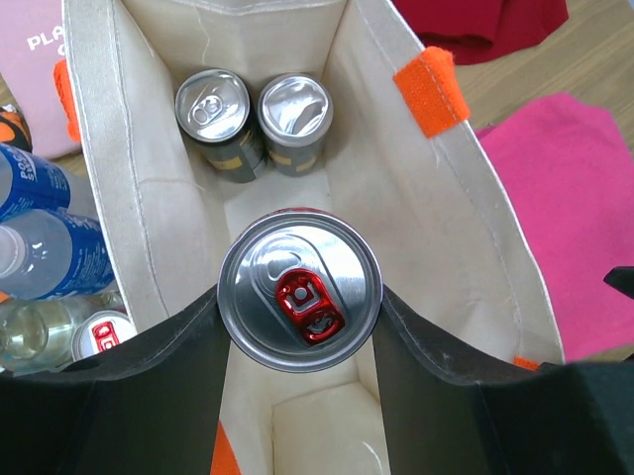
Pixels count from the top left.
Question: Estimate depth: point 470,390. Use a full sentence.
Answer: The distance from the camera to point 470,390 is 5.0 cm.

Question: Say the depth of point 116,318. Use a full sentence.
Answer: Along the camera's viewing axis, point 116,318 is 28.5 cm out.

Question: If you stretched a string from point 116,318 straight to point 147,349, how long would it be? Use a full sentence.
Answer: The distance separating point 116,318 and point 147,349 is roughly 23.2 cm.

